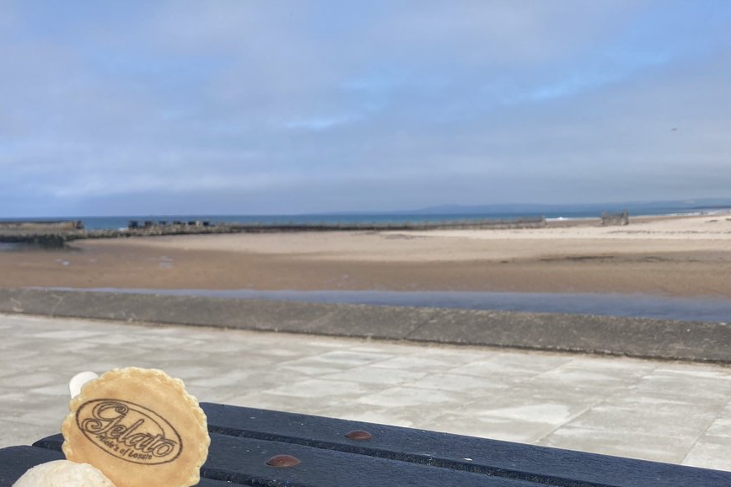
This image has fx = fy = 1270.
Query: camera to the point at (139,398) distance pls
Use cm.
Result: 59.6
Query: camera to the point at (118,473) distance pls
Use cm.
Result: 57.4
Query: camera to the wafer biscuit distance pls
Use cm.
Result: 58.5
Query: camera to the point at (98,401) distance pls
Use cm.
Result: 59.4
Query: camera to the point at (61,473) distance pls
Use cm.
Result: 54.2
